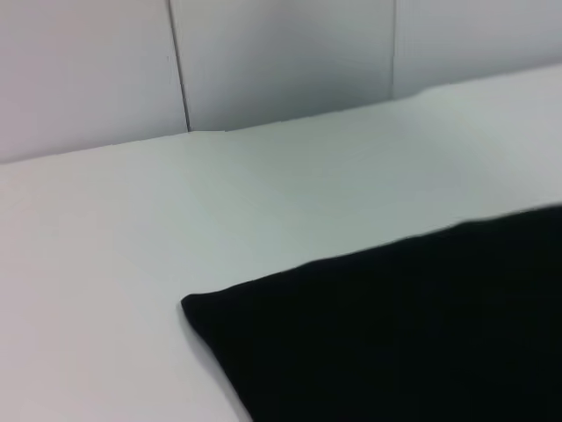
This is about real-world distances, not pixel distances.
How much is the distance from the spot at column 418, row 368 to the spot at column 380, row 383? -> 30mm.
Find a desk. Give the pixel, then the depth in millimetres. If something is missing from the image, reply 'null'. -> column 133, row 265, 497mm
